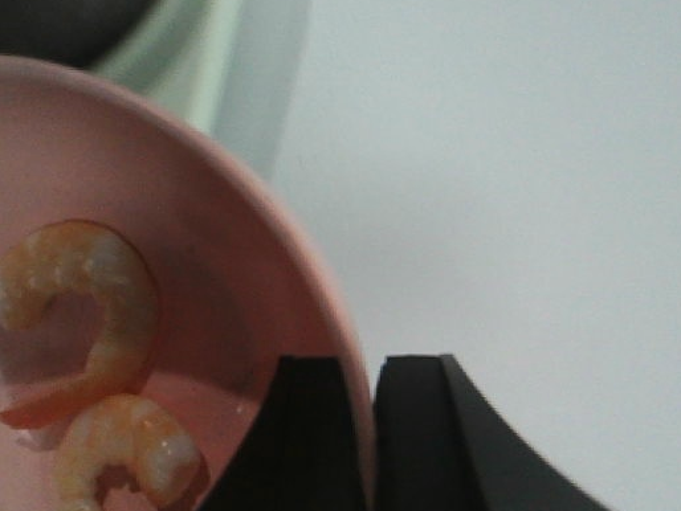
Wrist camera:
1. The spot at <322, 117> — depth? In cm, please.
roughly 28.0 cm
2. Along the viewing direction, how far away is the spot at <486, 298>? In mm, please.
roughly 270 mm
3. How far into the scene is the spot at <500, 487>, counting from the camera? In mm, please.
roughly 79 mm
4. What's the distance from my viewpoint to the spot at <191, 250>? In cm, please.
roughly 15.4 cm
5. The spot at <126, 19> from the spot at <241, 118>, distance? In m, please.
roughly 0.080 m
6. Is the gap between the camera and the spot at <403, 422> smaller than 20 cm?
yes
